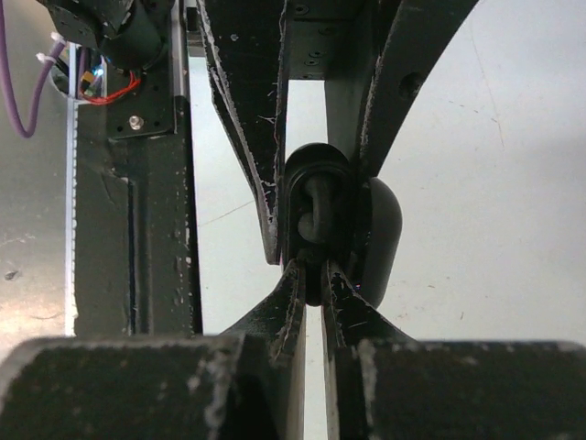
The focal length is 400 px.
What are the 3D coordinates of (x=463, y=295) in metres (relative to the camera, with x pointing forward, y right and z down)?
(0.352, 0.157, 0.069)

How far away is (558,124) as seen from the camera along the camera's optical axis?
36.7cm

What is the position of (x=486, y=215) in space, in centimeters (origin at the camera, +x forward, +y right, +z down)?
(36.1, 18.4, -0.4)

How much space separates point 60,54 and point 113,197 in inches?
7.35

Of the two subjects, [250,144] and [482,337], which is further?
[482,337]

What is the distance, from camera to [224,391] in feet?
0.103

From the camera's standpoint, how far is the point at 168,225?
0.400 meters

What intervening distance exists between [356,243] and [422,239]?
25.2 centimetres

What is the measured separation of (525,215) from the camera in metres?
0.357

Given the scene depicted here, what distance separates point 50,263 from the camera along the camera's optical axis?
1.340 ft

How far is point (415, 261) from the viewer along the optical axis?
0.363 m

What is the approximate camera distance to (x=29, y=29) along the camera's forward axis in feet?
1.523

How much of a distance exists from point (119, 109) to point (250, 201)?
0.172m

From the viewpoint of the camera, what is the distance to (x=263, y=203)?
5.26 inches

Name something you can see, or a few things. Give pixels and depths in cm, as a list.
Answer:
- glossy black earbud (315, 209): 12.8 cm
- rounded black charging case (305, 165): 12.6 cm

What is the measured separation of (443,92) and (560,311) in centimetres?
23.5

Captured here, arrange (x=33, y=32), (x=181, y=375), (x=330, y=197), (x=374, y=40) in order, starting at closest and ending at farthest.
(x=181, y=375)
(x=374, y=40)
(x=330, y=197)
(x=33, y=32)

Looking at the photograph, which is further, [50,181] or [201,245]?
[50,181]
